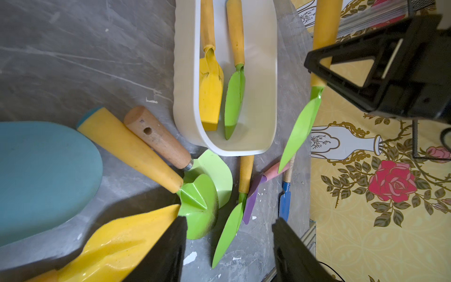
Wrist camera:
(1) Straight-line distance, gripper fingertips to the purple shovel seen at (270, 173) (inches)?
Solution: 10.6 in
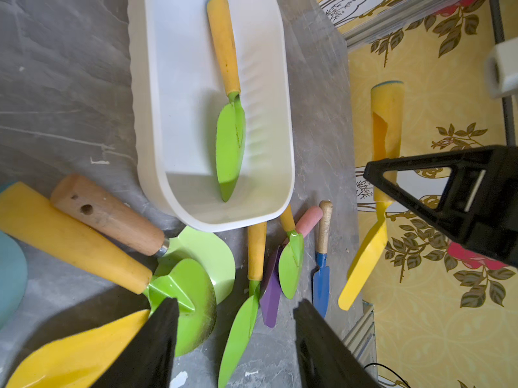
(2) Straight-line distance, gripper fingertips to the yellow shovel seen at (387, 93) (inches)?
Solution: 8.2 in
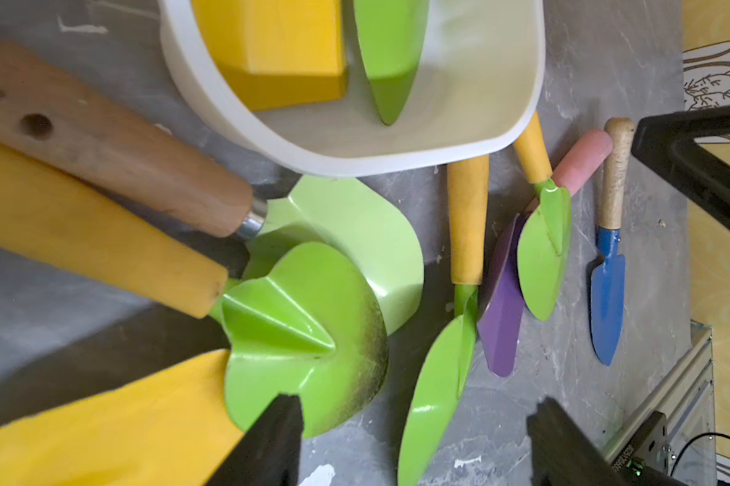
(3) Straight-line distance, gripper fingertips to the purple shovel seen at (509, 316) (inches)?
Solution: 7.6 in
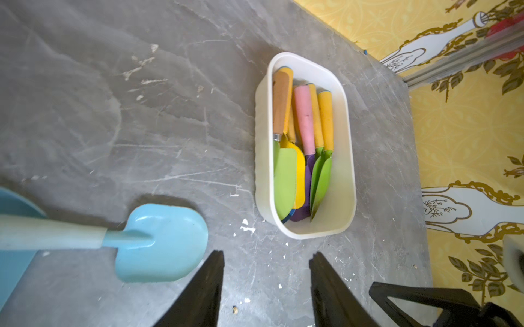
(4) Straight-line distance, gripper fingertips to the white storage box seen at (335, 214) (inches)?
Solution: 9.4 in
